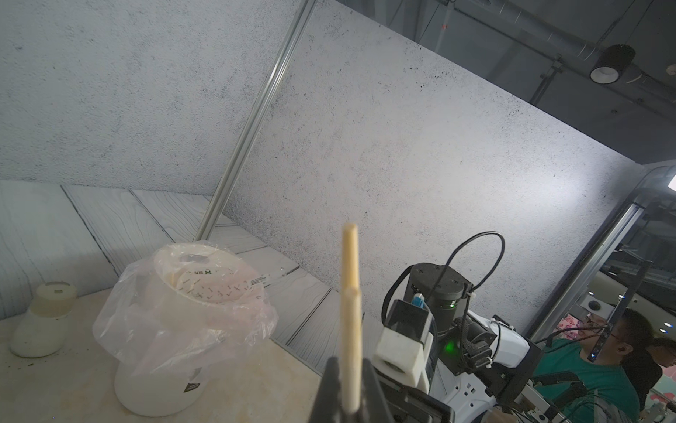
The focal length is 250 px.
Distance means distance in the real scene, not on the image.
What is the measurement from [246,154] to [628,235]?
1079 mm

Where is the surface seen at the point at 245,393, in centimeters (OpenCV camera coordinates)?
(-21.1, 38.7, 54.8)

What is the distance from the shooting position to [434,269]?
0.280 metres

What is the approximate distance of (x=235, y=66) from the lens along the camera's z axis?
26.25 inches

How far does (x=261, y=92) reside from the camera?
0.778 meters

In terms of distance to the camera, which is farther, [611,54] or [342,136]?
[611,54]

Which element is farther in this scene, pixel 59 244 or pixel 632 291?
pixel 632 291

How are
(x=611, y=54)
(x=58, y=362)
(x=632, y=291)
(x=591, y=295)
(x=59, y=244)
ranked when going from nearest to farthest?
(x=58, y=362), (x=59, y=244), (x=632, y=291), (x=591, y=295), (x=611, y=54)

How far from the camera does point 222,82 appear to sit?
65.6cm

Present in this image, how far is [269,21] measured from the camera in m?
0.698

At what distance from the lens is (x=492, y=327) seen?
41.6 cm

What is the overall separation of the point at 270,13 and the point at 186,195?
525mm

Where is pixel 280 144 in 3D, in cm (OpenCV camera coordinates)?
(-18.3, -19.9, 81.1)

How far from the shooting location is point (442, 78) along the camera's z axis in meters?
0.697

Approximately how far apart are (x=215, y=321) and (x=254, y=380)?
298mm

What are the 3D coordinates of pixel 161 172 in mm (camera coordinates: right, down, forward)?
(-437, -88, 623)

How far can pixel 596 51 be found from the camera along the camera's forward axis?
61.39 inches

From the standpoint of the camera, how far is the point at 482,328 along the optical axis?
1.175ft

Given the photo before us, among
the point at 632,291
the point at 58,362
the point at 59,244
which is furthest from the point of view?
the point at 632,291

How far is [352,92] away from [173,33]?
444mm

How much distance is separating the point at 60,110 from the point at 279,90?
20.36 inches

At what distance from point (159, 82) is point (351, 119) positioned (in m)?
0.471

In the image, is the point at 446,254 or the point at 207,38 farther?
the point at 446,254
